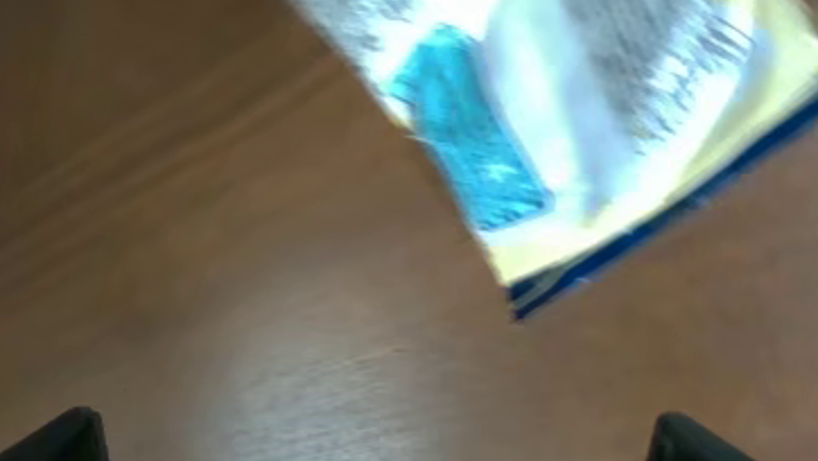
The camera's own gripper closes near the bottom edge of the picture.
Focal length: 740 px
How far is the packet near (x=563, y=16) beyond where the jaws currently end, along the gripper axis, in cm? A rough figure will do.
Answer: ~11 cm
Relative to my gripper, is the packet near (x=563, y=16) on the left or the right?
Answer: right
